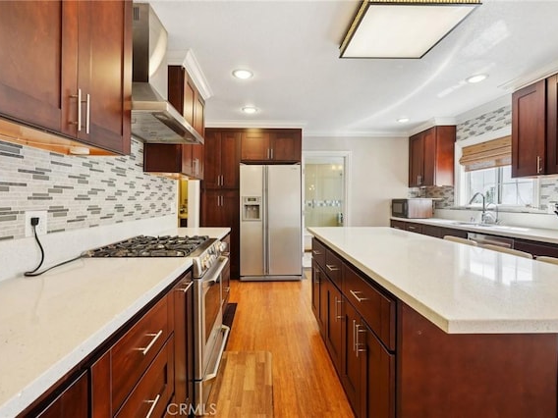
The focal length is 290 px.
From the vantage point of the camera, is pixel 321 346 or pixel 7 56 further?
pixel 321 346

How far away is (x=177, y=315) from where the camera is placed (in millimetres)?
1246

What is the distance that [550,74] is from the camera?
8.74 ft

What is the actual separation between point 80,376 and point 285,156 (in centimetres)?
408

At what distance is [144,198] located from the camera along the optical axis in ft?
7.60

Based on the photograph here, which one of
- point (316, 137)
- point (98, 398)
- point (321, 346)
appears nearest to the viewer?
point (98, 398)

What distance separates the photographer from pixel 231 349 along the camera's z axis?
88.3 inches

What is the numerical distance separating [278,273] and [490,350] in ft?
10.9

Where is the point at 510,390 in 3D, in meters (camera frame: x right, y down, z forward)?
(0.77, 0.61, 0.99)

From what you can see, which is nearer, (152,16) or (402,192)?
(152,16)

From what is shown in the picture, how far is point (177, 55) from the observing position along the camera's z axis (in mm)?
2277

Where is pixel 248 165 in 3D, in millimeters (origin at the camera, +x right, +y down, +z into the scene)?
(-473, -661, 4310)

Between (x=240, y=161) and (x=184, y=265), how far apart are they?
3268mm

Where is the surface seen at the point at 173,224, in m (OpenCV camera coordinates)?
(-1.11, 0.16, 2.95)

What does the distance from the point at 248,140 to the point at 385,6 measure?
2991mm

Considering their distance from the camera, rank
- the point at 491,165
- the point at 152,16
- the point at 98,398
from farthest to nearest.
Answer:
the point at 491,165 > the point at 152,16 > the point at 98,398

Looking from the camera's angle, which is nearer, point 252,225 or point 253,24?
point 253,24

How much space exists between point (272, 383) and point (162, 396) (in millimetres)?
957

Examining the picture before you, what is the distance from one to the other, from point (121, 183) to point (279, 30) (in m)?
1.54

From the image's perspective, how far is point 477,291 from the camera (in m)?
0.94

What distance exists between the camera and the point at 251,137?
4429 millimetres

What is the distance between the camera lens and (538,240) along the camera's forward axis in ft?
8.17

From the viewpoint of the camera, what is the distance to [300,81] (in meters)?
2.94
